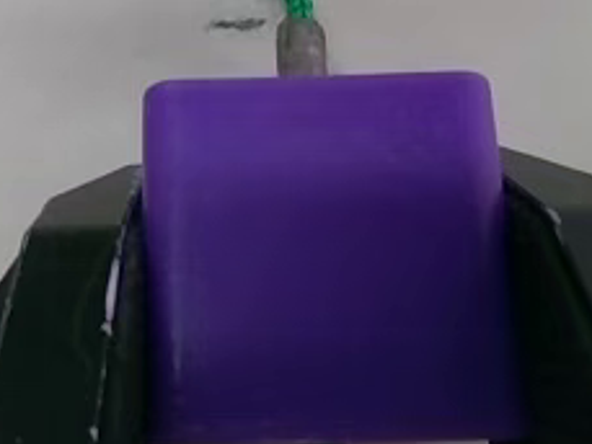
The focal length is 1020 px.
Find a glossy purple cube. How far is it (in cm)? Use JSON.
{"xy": [327, 254], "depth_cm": 7.8}
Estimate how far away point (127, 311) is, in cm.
7.4
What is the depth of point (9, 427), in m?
0.062
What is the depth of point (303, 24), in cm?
10.6
